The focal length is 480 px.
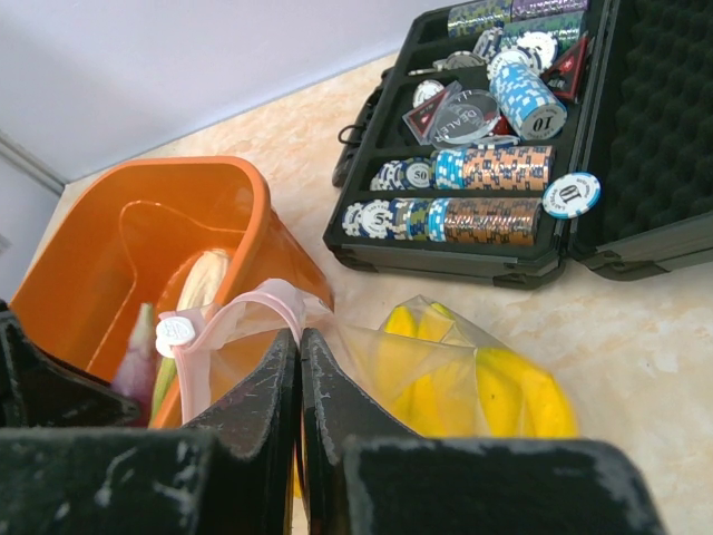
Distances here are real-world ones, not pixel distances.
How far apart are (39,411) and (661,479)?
39.5 centimetres

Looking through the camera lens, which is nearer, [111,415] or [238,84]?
[111,415]

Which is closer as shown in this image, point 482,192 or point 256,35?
point 482,192

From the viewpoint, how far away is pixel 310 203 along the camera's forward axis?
57.8 cm

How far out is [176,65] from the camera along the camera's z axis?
71.9 cm

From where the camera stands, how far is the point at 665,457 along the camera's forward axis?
0.318 meters

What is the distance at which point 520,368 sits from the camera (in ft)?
1.103

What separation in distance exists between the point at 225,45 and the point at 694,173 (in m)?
0.611

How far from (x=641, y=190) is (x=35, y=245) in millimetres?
992

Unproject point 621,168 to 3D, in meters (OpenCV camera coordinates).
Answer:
(0.195, -0.073, 0.374)

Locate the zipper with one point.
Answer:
(225, 317)

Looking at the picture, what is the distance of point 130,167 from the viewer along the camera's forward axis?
47.1cm

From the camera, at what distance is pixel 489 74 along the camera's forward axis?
46.8cm

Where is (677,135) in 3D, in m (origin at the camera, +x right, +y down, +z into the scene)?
(0.218, -0.090, 0.347)

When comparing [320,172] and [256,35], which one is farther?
[256,35]

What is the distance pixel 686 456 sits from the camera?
31.4 centimetres

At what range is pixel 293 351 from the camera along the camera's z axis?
0.120 m

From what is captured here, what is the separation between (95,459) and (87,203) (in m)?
0.533
